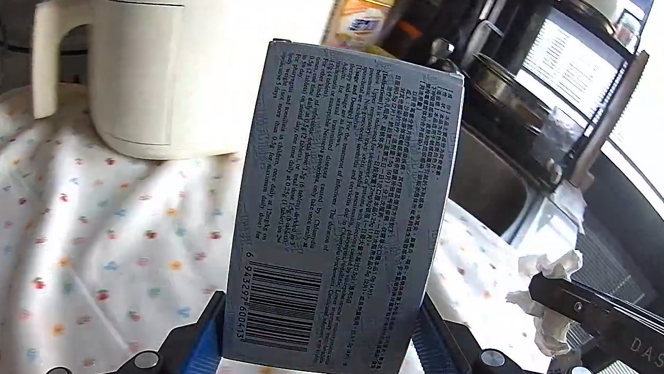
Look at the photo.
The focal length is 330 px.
**Question:** Where would you grab the dish rack at pixel [559, 56], its right or left side, to pull it out toward the nearest side edge of the image?
A) left
B) right
**Answer:** B

**Question:** To slide the flowered cloth at pixel [50, 276] away from the centre of the photo, which side of it should I push, left or right?
A) left
B) right
**Answer:** B

